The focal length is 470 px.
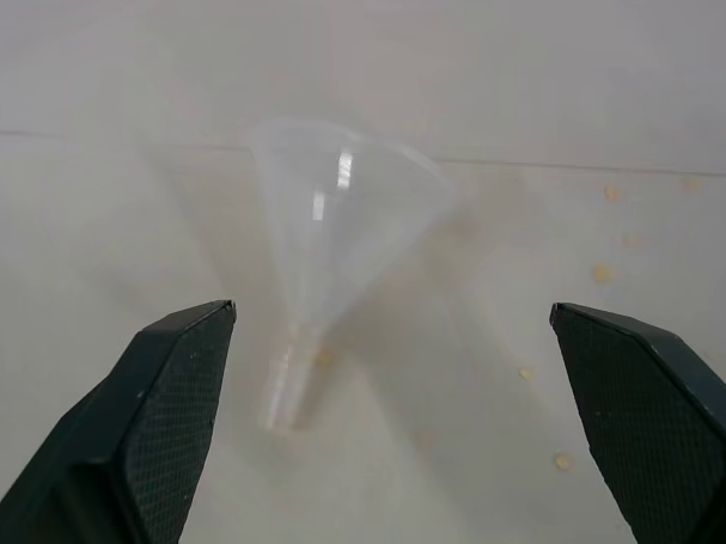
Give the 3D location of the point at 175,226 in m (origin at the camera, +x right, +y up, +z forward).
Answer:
(-0.063, 0.015, 0.159)

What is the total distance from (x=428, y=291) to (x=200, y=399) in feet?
0.28

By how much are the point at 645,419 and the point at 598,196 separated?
116 millimetres

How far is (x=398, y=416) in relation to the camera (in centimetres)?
13.2

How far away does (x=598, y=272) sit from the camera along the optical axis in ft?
0.50

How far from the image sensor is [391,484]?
12.1 centimetres

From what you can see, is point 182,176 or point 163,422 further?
point 182,176

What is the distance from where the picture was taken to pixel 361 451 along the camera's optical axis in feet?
0.42

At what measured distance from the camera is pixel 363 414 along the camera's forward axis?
133 mm

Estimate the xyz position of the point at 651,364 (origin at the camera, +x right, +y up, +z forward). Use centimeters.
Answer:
(4.3, -1.4, 7.0)

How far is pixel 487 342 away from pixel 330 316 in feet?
0.16

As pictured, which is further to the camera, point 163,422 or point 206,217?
point 206,217

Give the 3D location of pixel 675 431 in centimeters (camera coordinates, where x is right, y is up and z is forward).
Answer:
(4.4, -2.2, 6.4)

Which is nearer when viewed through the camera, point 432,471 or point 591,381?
point 591,381

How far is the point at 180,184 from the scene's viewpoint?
16.8 cm

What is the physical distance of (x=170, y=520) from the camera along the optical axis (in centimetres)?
6.7

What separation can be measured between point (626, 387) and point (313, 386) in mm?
84

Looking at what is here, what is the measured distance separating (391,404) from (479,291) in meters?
0.04

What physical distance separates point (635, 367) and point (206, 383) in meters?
0.07

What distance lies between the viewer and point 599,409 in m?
0.08

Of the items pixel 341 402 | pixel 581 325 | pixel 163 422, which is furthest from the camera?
pixel 341 402

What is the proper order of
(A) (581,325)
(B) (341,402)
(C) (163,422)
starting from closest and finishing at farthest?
(C) (163,422)
(A) (581,325)
(B) (341,402)

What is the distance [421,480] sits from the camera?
0.12 m
